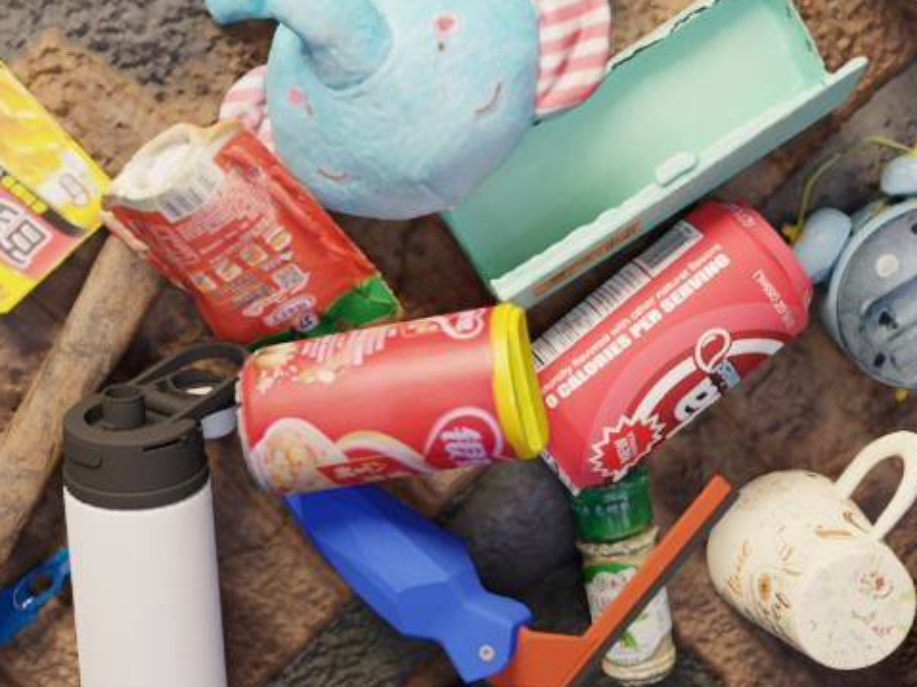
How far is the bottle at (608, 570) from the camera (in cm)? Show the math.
Opposite edges: (608, 483), (641, 686)
Actual span ≈ 10.1 cm
Apparent span = √((641 - 608)² + (686 - 483)²) = 206 px
Focal length ≈ 1760 px
Distance from the camera = focal length × actual span / apparent span = 1760 × 10.1 / 206 = 86.3 cm
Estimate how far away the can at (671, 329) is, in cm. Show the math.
Opposite edges: (543, 456), (793, 250)
Actual span ≈ 14.9 cm
Apparent span = √((793 - 543)² + (456 - 250)²) = 324 px
Distance from the camera = focal length × actual span / apparent span = 1760 × 14.9 / 324 = 80.9 cm
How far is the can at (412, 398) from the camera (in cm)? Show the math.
Opposite edges: (241, 426), (537, 377)
Actual span ≈ 13.1 cm
Apparent span = √((537 - 241)² + (426 - 377)²) = 300 px
Distance from the camera = focal length × actual span / apparent span = 1760 × 13.1 / 300 = 76.9 cm
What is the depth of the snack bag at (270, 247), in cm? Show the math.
Opposite edges: (147, 141), (338, 332)
Actual span ≈ 11.9 cm
Apparent span = √((338 - 147)² + (332 - 141)²) = 270 px
Distance from the camera = focal length × actual span / apparent span = 1760 × 11.9 / 270 = 77.6 cm
